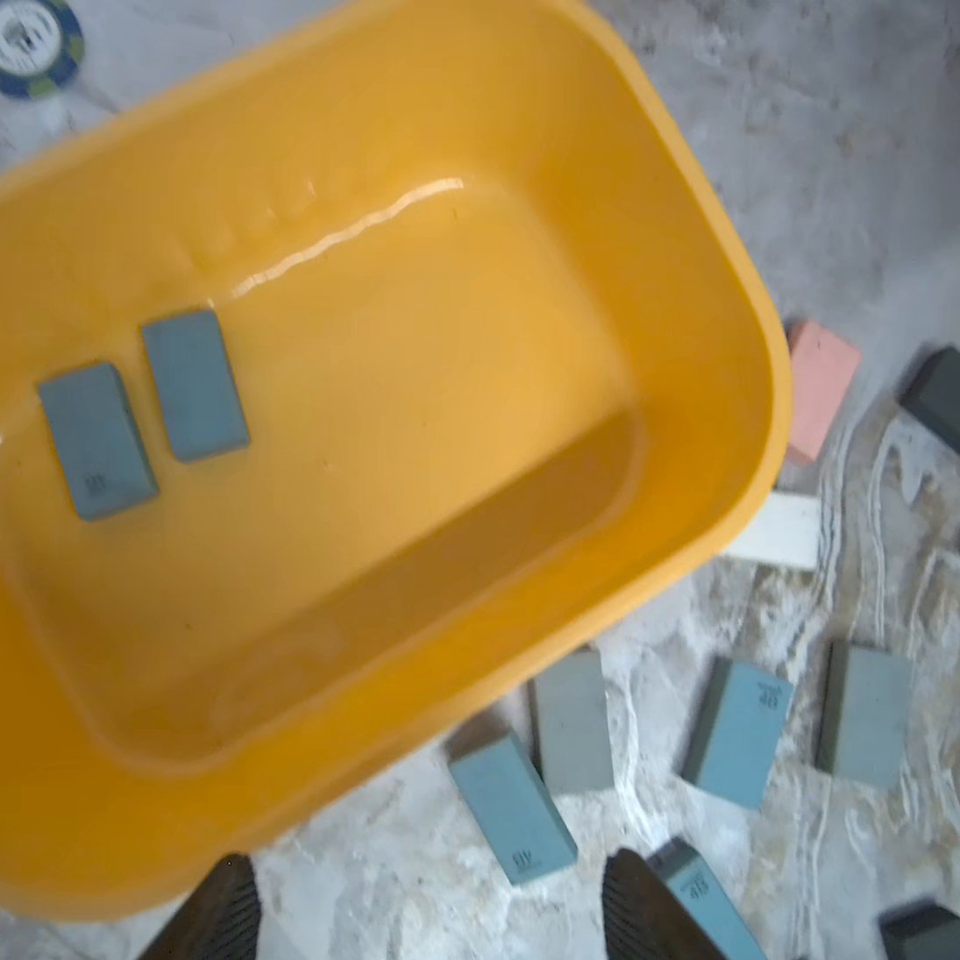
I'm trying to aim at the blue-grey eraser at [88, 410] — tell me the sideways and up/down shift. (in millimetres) 111 to the left / 39 up
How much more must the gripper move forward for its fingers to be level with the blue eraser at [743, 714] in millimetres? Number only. 96
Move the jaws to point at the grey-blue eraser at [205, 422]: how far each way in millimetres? 74 to the left / 35 up
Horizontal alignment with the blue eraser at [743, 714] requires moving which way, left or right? right
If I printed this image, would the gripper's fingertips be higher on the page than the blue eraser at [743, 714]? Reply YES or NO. NO.
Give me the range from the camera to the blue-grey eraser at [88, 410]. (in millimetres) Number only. 191
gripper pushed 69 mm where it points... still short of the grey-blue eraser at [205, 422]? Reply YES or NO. YES.
